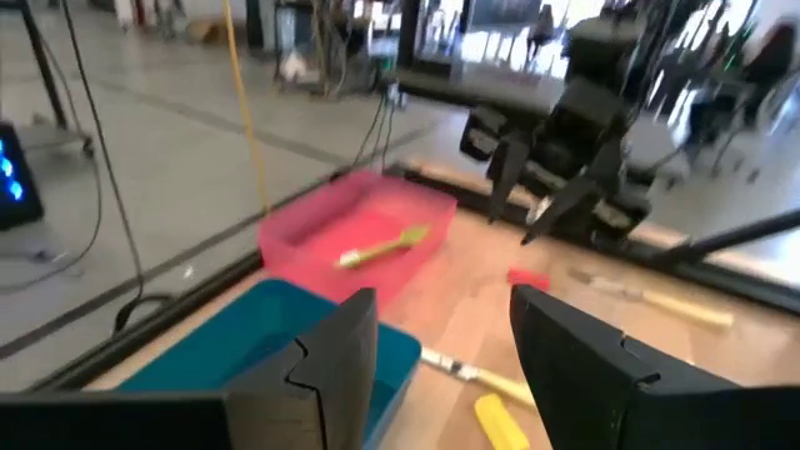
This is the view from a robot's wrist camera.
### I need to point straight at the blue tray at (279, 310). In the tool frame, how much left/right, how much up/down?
left by 146 mm, then down by 178 mm

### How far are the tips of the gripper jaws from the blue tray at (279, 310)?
~367 mm

